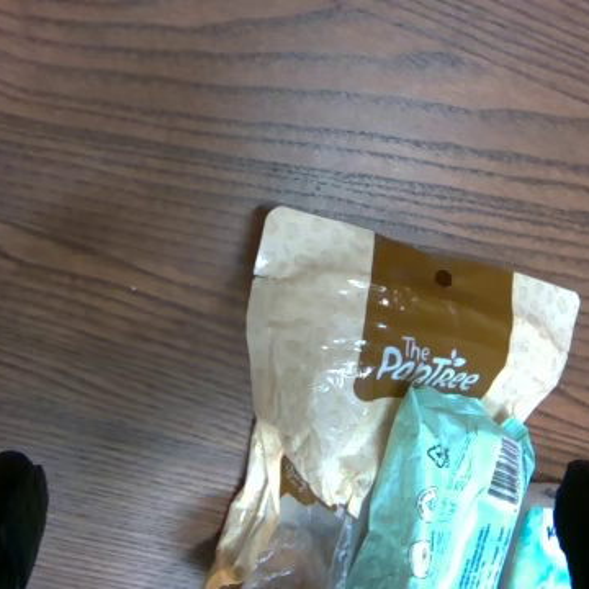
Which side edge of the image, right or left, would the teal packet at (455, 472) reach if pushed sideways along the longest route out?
left

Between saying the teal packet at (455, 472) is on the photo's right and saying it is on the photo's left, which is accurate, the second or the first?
the first

